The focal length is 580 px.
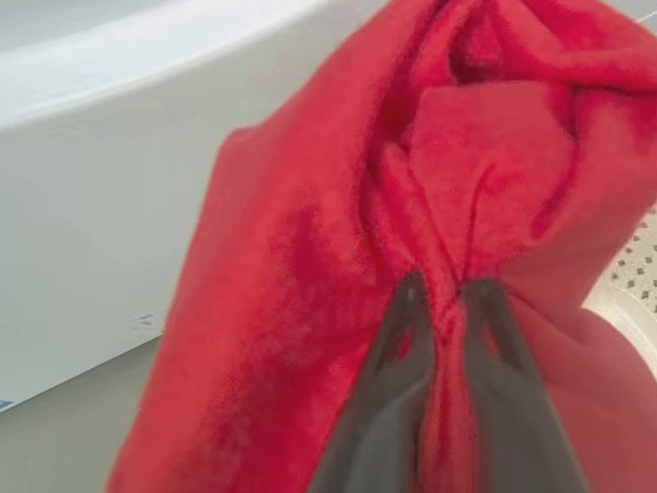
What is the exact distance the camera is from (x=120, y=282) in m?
0.327

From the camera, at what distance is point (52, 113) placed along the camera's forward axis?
211mm

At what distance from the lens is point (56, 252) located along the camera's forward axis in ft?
0.936

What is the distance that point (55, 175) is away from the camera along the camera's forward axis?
0.238m

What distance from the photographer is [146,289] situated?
0.343 metres

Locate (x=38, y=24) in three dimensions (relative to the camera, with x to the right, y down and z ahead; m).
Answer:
(-0.089, -0.069, 0.200)

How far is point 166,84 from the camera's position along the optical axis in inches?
8.45

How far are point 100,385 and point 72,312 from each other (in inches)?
4.85

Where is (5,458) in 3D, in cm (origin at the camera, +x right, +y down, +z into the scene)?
(-22.2, 14.9, 45.2)

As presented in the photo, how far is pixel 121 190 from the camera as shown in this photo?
256 mm

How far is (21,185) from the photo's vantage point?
9.37 inches

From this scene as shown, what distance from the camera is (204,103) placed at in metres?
0.225

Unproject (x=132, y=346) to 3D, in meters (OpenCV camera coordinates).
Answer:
(-0.124, 0.065, 0.410)
